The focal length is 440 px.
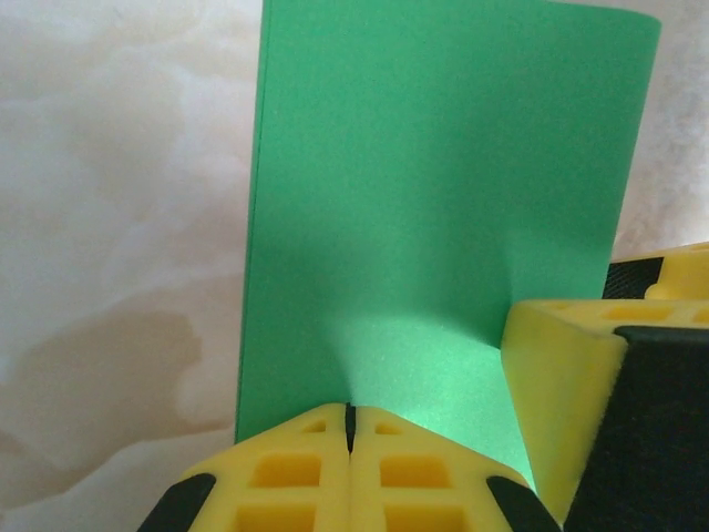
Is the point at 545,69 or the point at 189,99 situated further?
the point at 545,69

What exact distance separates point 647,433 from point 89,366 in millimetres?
82

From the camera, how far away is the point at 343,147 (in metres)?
0.08

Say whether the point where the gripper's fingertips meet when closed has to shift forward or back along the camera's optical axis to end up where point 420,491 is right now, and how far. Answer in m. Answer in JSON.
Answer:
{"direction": "back", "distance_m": 0.034}

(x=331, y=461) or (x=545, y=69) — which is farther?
(x=545, y=69)

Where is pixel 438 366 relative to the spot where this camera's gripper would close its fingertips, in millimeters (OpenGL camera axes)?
(21, 11, -9)

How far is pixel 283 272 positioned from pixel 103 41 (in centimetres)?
4.2

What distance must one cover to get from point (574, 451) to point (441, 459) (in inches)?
0.84

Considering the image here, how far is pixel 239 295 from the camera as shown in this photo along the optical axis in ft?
0.24

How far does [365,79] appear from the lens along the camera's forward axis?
0.07 meters

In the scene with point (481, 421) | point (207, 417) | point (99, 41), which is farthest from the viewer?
point (481, 421)

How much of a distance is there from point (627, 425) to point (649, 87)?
107 mm

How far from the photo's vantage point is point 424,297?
3.76 inches

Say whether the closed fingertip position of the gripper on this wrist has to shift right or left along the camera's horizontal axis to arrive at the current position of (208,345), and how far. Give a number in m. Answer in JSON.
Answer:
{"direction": "left", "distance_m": 0.024}

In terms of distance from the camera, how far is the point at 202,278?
0.230ft

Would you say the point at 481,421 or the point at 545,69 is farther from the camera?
the point at 481,421

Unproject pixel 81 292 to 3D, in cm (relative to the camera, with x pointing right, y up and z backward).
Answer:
(-3.8, -0.3, -6.2)

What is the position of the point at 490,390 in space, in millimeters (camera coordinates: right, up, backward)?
(38, -32, -115)

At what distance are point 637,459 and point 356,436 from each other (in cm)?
4.3

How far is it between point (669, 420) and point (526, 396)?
0.03m

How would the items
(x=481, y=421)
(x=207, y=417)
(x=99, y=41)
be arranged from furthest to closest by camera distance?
(x=481, y=421) → (x=207, y=417) → (x=99, y=41)

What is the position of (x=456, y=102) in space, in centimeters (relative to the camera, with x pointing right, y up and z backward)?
(2.2, 3.3, -8.6)

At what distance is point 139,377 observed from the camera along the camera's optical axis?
69mm

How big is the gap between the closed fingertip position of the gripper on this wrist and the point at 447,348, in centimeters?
2.9

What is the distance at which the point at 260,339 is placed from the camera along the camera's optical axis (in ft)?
0.26

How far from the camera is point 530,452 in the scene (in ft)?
0.27

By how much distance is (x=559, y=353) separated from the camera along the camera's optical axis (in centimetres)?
7.4
